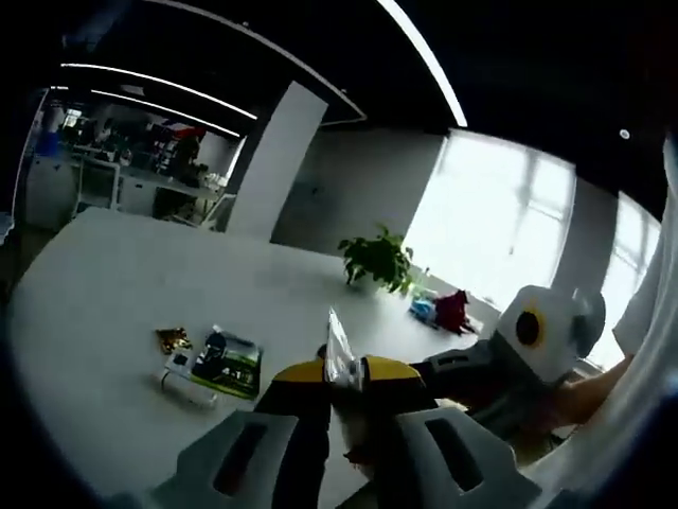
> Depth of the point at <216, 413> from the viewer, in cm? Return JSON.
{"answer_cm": 22.3}
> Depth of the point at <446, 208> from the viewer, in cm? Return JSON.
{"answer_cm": 240.0}
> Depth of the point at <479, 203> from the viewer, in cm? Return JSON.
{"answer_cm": 215.0}
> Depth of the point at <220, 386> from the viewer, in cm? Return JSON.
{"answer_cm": 27.3}
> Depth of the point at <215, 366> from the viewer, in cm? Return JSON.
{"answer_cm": 30.8}
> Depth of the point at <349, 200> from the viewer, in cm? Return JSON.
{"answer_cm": 320.6}
